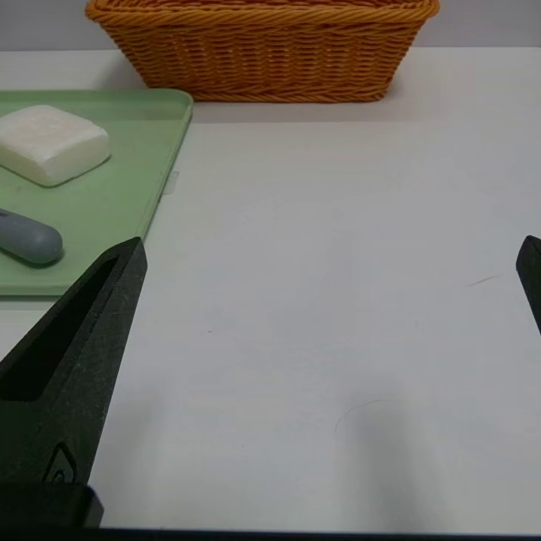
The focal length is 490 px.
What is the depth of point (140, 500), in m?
0.182
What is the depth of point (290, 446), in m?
0.197
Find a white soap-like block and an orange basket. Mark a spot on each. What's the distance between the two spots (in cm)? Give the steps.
White soap-like block: pixel (41, 141), depth: about 33.5 cm
Orange basket: pixel (225, 49), depth: about 41.0 cm
Offset across the image: about 15.3 cm
Depth offset = 41.0 - 33.5 = 7.5 cm
Straight-line distance = sqrt(offset across the image^2 + depth offset^2) = sqrt(15.3^2 + 7.5^2) = 17.0 cm
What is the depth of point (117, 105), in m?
0.433
